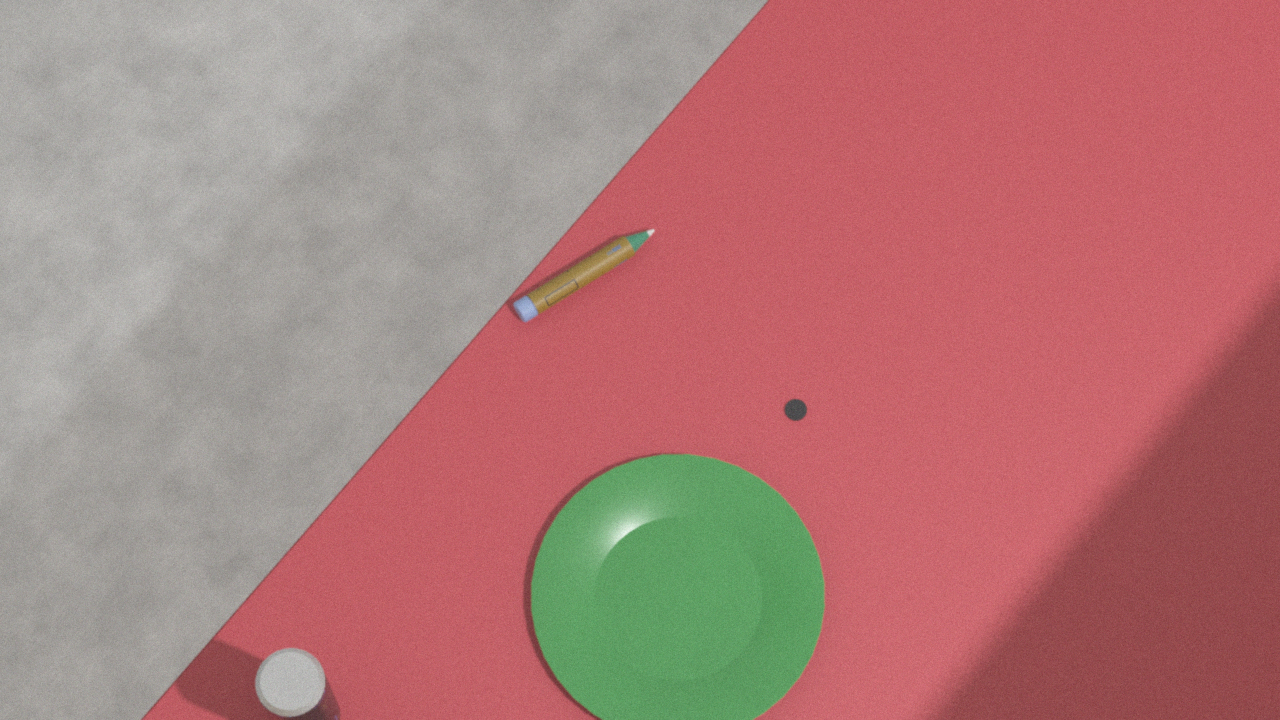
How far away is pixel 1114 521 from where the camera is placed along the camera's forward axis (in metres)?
2.842

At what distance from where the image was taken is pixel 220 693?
2.808 m

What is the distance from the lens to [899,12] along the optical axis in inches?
117.31

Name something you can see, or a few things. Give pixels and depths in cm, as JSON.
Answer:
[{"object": "can", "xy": [295, 687], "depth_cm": 267.2}, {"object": "plate", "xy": [677, 592], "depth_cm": 282.4}]

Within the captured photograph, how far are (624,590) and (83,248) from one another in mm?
1031

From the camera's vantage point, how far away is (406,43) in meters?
3.702

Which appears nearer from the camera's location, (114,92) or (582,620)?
(582,620)

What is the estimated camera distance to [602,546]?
283.4cm

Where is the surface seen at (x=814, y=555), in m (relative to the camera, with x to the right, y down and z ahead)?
(0.140, 0.156, 2.822)

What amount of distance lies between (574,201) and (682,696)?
96.0 cm

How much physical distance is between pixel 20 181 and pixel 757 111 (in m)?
1.024

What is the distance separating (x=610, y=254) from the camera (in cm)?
289.7

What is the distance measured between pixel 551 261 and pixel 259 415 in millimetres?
747

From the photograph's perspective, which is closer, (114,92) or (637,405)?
(637,405)

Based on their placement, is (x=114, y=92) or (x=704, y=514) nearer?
(x=704, y=514)

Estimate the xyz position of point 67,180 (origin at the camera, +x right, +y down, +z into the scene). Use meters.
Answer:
(-0.594, -0.186, 3.659)

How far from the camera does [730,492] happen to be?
2.841m

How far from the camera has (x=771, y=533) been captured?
2831 mm
